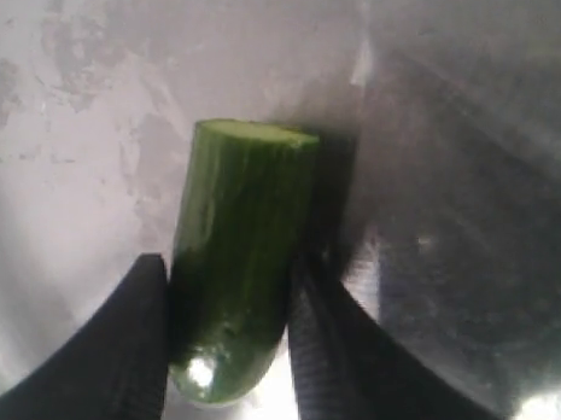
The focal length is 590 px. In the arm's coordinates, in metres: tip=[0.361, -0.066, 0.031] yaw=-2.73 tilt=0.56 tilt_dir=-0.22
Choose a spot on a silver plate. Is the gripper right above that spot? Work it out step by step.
Silver plate: at (56, 57)
Going straight down, the gripper lands at: (229, 296)
Error right in the image ~ -0.055 m
Error up in the image ~ 0.051 m
Image right, in the arm's axes = (cos(yaw), sin(yaw)) = (cos(-2.73), sin(-2.73)) = (-0.916, -0.400)
Image up, in the arm's axes = (-sin(yaw), cos(yaw)) = (0.400, -0.916)
Move = error right * image right + error up * image up = -0.055 * (-0.916, -0.400) + 0.051 * (0.400, -0.916) = (0.071, -0.025) m
Target = tip + move = (0.361, -0.066) + (0.071, -0.025) = (0.432, -0.091) m
Distance to move = sqrt(0.071**2 + (-0.025)**2) = 0.075 m
Lined up (within 0.02 m)? 0.075 >= 0.02, so no
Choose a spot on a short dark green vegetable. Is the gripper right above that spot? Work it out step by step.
Short dark green vegetable: at (241, 256)
Going straight down, the gripper lands at: (229, 296)
Error right in the image ~ 0.007 m
Error up in the image ~ 0.011 m
Image right, in the arm's axes = (cos(yaw), sin(yaw)) = (cos(-2.73), sin(-2.73)) = (-0.916, -0.400)
Image up, in the arm's axes = (-sin(yaw), cos(yaw)) = (0.400, -0.916)
Move = error right * image right + error up * image up = 0.007 * (-0.916, -0.400) + 0.011 * (0.400, -0.916) = (-0.002, -0.013) m
Target = tip + move = (0.361, -0.066) + (-0.002, -0.013) = (0.359, -0.079) m
Distance to move = sqrt((-0.002)**2 + (-0.013)**2) = 0.013 m
Lined up (within 0.02 m)? 0.013 < 0.02, so yes
